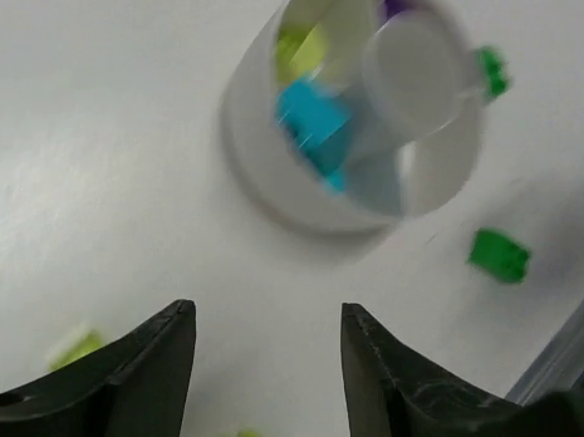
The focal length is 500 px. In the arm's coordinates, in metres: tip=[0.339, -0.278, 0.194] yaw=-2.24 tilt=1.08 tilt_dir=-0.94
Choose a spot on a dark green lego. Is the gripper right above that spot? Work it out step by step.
Dark green lego: at (496, 254)
Spot straight below the gripper: (152, 315)
Error right in the picture ≈ 0.277 m
Error up in the picture ≈ 0.051 m
Picture right, in the arm's axes = (cos(yaw), sin(yaw)) = (cos(-2.24), sin(-2.24)) = (-0.620, -0.784)
Picture up, in the arm's axes = (-sin(yaw), cos(yaw)) = (0.784, -0.620)
Move = error right · picture right + error up · picture up = 0.277 · (-0.620, -0.784) + 0.051 · (0.784, -0.620) = (-0.132, -0.249) m
Goal = tip + move = (0.339, -0.278) + (-0.132, -0.249) = (0.207, -0.527) m
Distance to move = √((-0.132)² + (-0.249)²) = 0.282 m
Lined up (within 0.02 m)? 0.282 ≥ 0.02, so no
